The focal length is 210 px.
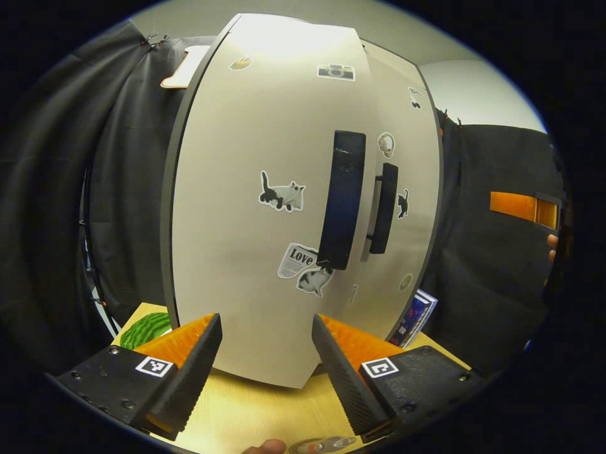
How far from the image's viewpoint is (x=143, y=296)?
0.533 meters

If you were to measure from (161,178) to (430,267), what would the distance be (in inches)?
42.60

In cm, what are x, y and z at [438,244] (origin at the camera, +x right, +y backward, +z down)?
(60.1, -73.9, 8.0)

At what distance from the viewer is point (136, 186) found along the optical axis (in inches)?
17.77

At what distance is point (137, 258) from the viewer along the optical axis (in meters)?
0.498

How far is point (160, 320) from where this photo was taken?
1.166 feet

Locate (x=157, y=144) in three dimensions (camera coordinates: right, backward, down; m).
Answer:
(-0.427, -0.445, -0.295)

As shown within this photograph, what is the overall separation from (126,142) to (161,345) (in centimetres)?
69.1

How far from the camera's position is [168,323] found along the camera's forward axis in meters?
0.355

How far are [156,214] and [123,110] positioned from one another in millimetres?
453

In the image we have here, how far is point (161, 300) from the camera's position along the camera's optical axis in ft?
1.844

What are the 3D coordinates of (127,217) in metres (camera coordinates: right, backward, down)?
(-0.545, -0.458, -0.039)

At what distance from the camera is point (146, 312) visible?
1.648 ft

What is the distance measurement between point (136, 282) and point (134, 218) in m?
0.273

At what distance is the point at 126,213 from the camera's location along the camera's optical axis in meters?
0.454

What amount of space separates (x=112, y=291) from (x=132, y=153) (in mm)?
554

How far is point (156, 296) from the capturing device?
551 mm

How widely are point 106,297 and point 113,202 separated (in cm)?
40.9
